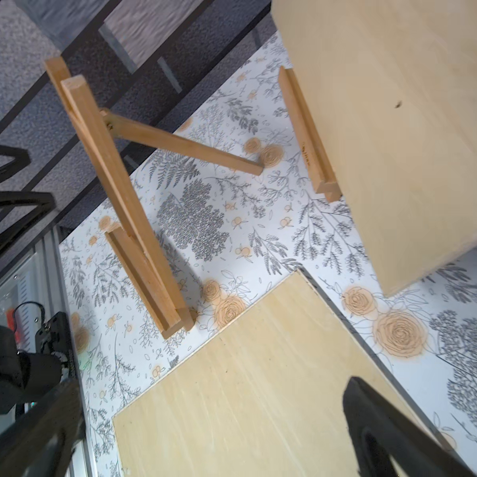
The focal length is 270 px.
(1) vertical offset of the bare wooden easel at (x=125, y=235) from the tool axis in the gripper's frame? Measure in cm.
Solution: Go 8.7 cm down.
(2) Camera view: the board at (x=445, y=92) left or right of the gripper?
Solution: I'm going with right.
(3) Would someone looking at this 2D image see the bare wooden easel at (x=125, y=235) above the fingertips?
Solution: Yes.
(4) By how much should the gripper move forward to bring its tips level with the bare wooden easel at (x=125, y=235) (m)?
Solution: Around 0.302 m to go.
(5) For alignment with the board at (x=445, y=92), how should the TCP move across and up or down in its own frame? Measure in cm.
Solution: It's 13.0 cm to the right and 9.1 cm up in the gripper's frame.
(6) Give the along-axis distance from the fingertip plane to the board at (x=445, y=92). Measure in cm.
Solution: 10.6 cm in the pointing direction.
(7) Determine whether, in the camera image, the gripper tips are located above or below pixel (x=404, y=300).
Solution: The gripper tips appear below pixel (x=404, y=300) in the camera image.
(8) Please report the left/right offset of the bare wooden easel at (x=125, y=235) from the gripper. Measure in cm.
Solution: Probably 13.2 cm to the left.
